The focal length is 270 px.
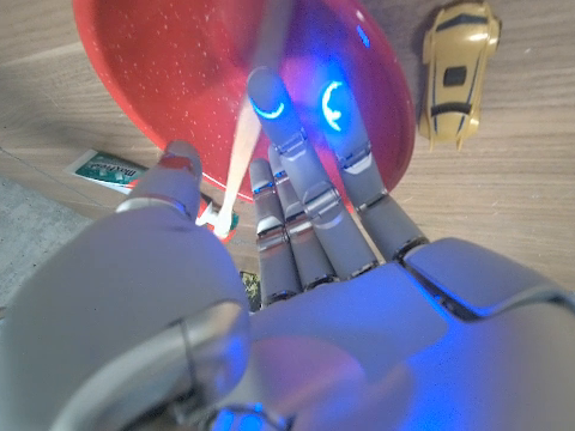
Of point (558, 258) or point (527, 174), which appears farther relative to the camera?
point (558, 258)

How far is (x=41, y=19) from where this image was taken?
211 mm

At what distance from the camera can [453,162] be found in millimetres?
186

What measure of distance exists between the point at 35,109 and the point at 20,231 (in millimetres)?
541

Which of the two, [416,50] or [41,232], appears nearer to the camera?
[416,50]

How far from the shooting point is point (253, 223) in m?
0.437

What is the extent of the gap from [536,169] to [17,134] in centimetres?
61.5

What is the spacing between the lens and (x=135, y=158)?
1.199 ft

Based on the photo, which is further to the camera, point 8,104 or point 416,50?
point 8,104

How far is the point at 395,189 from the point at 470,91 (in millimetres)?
113

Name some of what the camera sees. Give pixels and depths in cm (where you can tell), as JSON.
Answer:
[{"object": "bowl", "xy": [153, 49]}, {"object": "small printed card", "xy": [112, 170], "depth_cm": 35.9}, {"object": "toothbrush handle", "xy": [246, 133]}, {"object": "yellow toy car", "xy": [460, 72], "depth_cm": 12.2}]

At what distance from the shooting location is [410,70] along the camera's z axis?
14.3 cm

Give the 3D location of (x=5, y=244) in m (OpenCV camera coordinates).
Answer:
(-0.655, 0.064, 0.702)

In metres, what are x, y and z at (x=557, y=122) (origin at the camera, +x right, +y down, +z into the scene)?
(0.151, -0.048, 0.136)

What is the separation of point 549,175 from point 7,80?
19.15 inches

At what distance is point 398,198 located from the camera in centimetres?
24.4

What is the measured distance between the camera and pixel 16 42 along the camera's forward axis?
9.64 inches

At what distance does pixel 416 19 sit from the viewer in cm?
12.3
